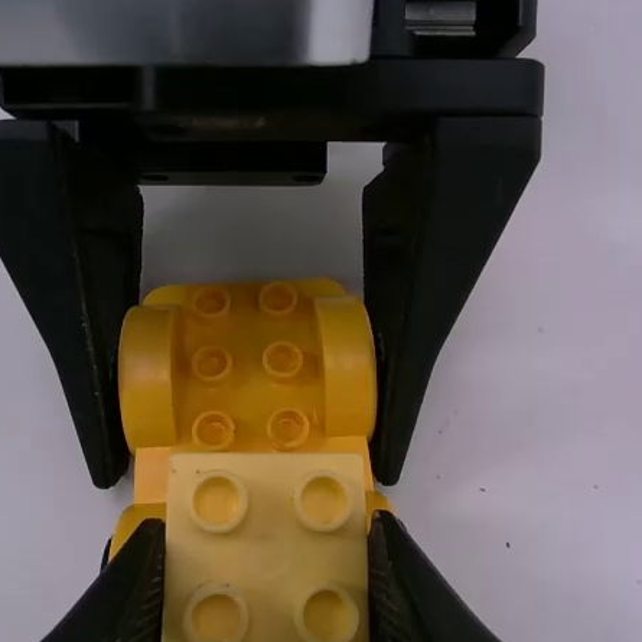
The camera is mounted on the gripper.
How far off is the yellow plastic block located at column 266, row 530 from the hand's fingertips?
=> 0.3 inches
